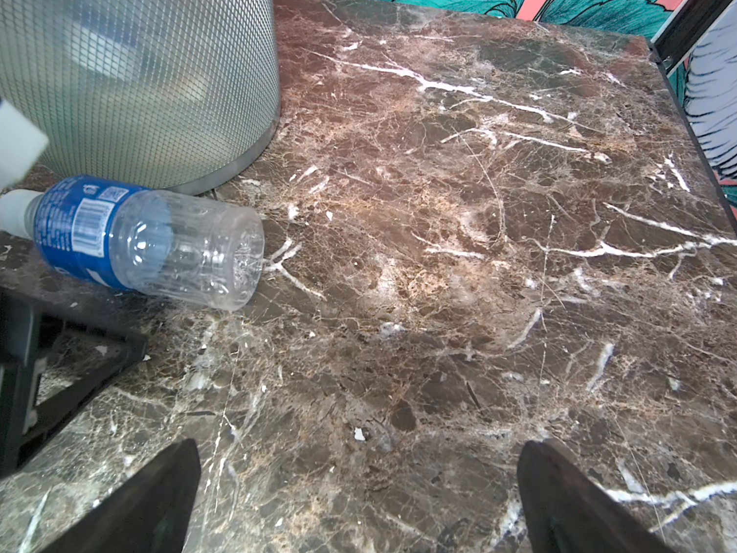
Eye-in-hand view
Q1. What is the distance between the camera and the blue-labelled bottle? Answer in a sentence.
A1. Along the camera's viewing axis, the blue-labelled bottle is 191 mm out.

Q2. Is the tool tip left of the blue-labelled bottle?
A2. no

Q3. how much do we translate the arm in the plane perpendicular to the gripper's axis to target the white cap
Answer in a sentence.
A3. Along its own axes, the gripper should go toward the white cap by 197 mm to the left and 36 mm up.

